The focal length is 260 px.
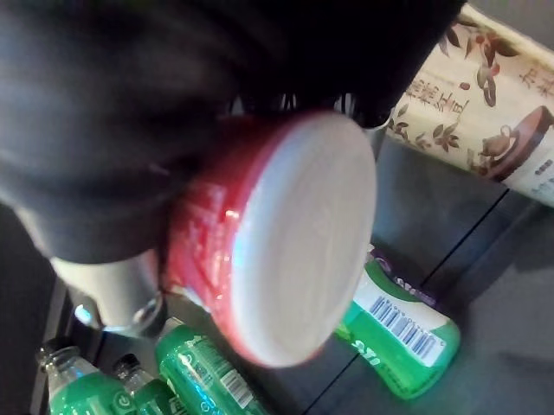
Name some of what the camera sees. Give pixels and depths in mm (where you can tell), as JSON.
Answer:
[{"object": "red gum tub", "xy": [204, 233], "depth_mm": 60}, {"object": "leaf-patterned pack", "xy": [486, 130]}]

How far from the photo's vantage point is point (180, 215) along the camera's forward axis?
63mm

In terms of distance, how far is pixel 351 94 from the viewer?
0.263 ft

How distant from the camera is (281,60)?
6.2 centimetres

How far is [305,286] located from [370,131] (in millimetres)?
60

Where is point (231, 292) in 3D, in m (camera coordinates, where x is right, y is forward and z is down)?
(-0.009, 0.060, 0.017)

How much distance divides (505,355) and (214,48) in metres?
0.241

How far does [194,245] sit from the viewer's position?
6.2 centimetres

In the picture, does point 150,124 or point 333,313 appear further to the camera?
point 333,313

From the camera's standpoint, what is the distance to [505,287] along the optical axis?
0.192 metres

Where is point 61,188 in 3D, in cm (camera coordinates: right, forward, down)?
(-3.8, 4.7, -0.5)

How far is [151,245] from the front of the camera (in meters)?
0.063

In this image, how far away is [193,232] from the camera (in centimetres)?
6.2

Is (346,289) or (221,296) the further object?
(346,289)

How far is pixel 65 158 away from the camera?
4.4cm

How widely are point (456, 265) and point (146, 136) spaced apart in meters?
0.259

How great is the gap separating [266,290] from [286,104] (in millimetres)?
52
